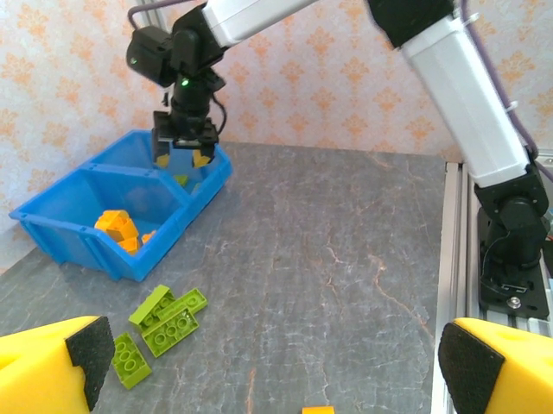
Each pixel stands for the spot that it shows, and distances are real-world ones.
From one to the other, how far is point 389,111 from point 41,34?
2.290ft

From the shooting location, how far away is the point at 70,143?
697 mm

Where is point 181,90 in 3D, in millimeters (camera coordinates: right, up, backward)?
(-128, 166, -481)

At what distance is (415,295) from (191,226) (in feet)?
1.291

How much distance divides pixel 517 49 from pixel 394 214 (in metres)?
0.352

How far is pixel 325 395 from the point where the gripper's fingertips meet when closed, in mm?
325

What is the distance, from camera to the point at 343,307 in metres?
0.449

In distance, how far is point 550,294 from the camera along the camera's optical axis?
0.421 metres

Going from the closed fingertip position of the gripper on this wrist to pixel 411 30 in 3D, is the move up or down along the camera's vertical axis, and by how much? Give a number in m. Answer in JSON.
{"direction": "up", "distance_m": 0.206}

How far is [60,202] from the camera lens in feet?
1.984

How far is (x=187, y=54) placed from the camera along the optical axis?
16.62 inches

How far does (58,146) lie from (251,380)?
0.592 meters

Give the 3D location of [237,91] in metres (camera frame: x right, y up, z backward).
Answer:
(-0.090, 0.296, -0.866)

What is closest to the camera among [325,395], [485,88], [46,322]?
[485,88]

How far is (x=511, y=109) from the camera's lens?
387 millimetres

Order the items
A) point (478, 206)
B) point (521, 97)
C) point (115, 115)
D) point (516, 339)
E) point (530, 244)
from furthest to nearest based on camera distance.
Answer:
1. point (115, 115)
2. point (521, 97)
3. point (478, 206)
4. point (530, 244)
5. point (516, 339)

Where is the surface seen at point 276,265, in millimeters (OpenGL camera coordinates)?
(6, -89, -525)

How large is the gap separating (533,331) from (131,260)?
0.517m

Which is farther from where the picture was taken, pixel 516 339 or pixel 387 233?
pixel 387 233

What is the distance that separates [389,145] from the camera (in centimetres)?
78.0

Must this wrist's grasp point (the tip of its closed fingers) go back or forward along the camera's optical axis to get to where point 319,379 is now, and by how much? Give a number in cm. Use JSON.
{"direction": "forward", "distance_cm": 28.6}

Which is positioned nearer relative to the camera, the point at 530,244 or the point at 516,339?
the point at 516,339

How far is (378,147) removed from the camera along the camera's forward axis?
2.613ft

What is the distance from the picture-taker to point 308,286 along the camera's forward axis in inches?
19.01

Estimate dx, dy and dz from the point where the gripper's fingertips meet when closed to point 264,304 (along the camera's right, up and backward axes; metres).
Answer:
(-0.012, -0.099, -0.377)

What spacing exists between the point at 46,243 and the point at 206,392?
37.7 centimetres

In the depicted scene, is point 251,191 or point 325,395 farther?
point 251,191
